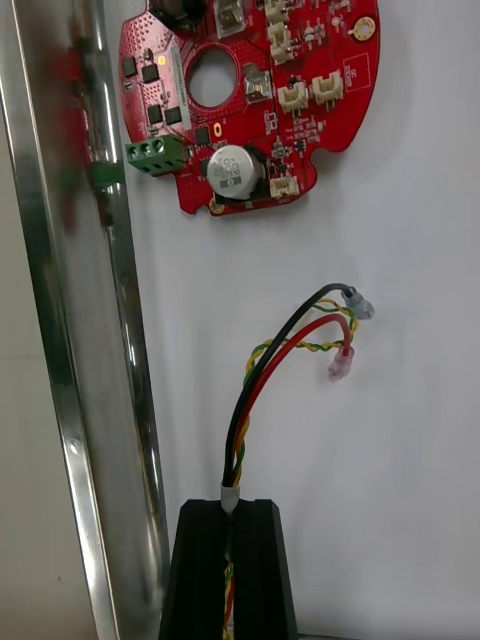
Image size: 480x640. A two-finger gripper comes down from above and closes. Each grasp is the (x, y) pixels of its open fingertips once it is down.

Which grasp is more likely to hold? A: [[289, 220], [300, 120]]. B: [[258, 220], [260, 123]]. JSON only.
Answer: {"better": "B", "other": "slips"}

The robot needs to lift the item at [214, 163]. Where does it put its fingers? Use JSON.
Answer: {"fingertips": [[235, 237], [256, 102]]}

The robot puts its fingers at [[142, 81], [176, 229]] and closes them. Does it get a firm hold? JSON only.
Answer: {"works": true}

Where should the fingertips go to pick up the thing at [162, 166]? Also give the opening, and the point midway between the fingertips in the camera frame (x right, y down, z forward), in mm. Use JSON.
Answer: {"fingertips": [[151, 110], [171, 201]], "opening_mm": 32, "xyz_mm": [-25, -59, 142]}

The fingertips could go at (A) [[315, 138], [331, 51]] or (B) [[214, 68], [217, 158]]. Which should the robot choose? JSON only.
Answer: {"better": "A", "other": "misses"}

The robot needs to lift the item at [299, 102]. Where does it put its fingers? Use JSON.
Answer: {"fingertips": [[308, 45], [312, 144]]}

